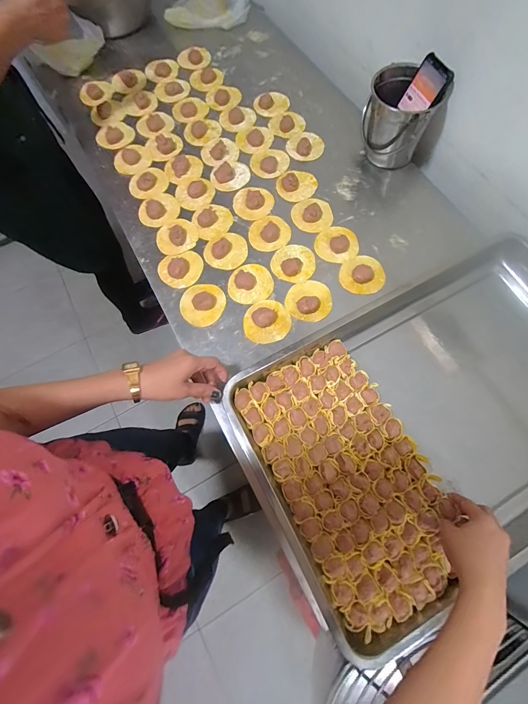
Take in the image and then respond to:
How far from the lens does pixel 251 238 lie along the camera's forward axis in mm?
621

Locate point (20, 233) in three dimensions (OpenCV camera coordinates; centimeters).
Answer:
(-63.1, -31.5, 87.3)

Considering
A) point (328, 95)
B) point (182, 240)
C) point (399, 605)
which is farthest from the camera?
point (328, 95)

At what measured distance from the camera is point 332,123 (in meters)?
0.691

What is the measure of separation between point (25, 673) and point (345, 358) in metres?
0.444

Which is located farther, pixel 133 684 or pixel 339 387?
pixel 339 387

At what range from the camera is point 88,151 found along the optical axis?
732 millimetres

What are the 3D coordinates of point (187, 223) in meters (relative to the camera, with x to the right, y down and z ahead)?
(-0.150, -0.259, 0.644)

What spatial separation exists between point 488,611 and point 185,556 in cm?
31.5

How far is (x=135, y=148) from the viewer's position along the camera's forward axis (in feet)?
2.328

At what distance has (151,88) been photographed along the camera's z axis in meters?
0.755

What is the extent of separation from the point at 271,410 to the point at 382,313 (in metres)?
0.248

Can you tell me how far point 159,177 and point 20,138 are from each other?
242 millimetres

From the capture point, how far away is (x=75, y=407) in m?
0.398

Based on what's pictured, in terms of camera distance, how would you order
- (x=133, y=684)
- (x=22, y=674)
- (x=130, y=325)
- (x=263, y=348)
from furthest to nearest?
(x=130, y=325) > (x=263, y=348) > (x=133, y=684) > (x=22, y=674)

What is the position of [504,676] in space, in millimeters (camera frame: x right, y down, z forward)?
(325, 435, 436)

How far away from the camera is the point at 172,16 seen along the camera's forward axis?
0.786 meters

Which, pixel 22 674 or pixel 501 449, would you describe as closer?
pixel 22 674

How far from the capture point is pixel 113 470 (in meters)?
0.396

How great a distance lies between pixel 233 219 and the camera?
24.91 inches

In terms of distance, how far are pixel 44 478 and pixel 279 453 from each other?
303 millimetres

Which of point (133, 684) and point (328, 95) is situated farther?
point (328, 95)

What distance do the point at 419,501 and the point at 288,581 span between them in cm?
87.0
